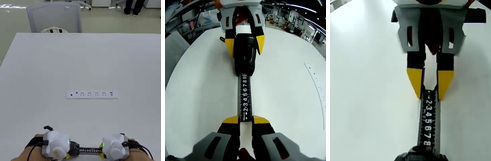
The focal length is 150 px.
Pixel column 485, row 41 sits 13.4 inches from the camera.
Going straight from pixel column 459, row 14 to pixel column 418, row 77 covers 4.0 inches.
Measured from the camera, the farther of pixel column 467, row 26 and pixel column 459, row 14 is pixel column 467, row 26.
Pixel column 439, row 93 is at a depth of 8.0 inches.
